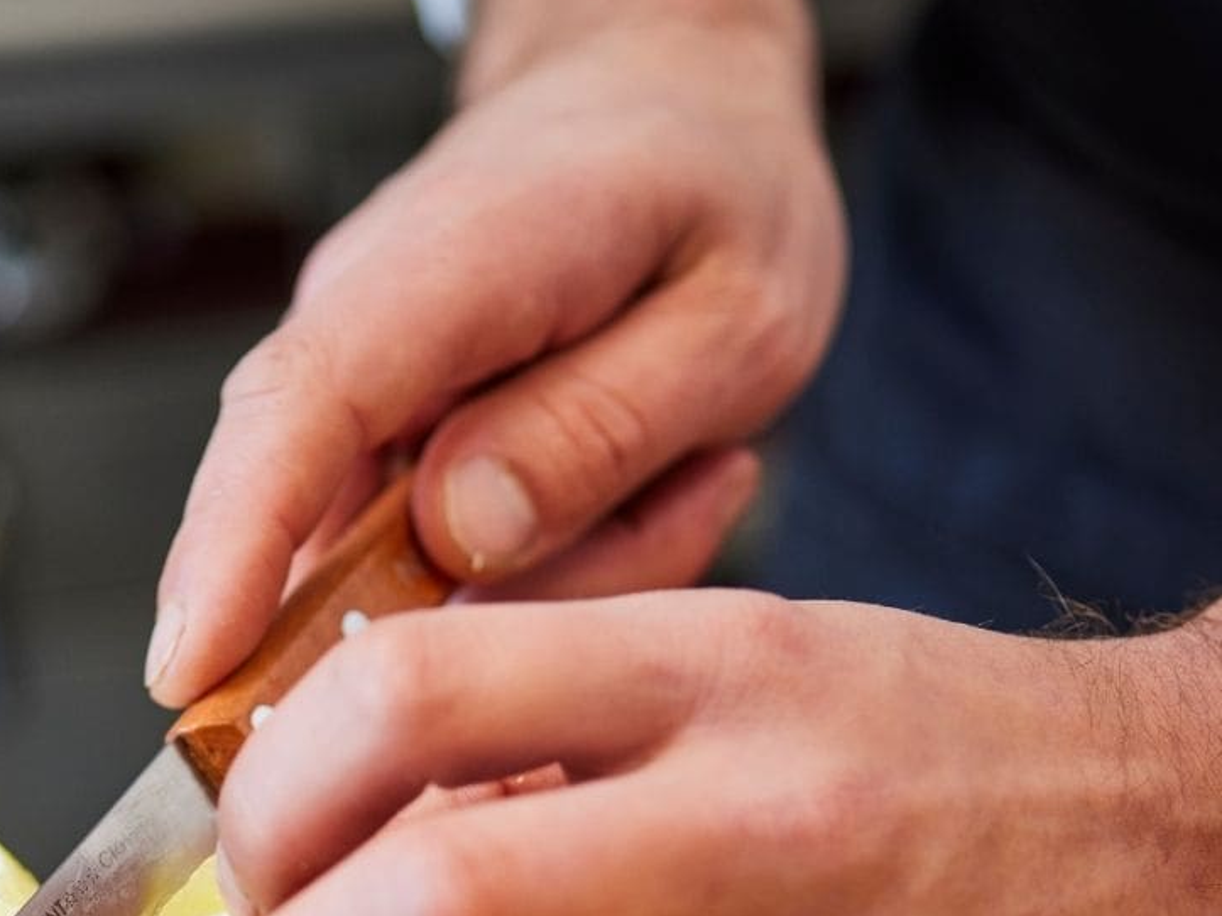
Does the paring knife sit beyond the 29cm mark from the camera? yes
Distance from camera: which is greater, the wooden knife handle or the spot at (911, 462)? spot at (911, 462)
Kindly provide the distance between the wooden knife handle near (316, 626) and the paring knife near (130, 849). Report lengths in centimeters. Just the number. 4.8
